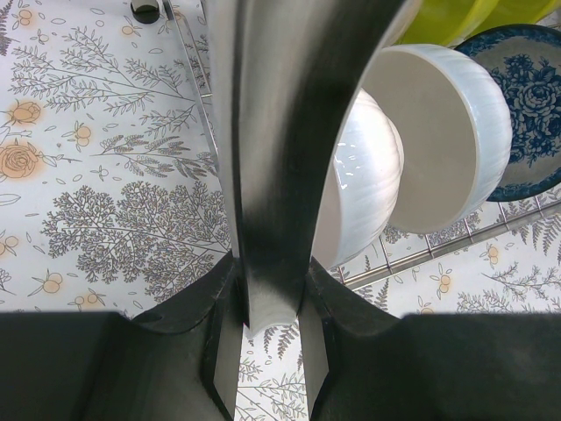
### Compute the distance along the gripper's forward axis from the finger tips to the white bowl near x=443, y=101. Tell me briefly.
0.075 meters ahead.

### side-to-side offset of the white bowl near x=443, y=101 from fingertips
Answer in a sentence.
I'd say 0.088 meters to the right.

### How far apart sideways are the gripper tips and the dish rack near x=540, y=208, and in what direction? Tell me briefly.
0.275 meters to the right or so.

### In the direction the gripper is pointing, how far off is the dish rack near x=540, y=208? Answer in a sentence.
I'd say 0.148 meters.

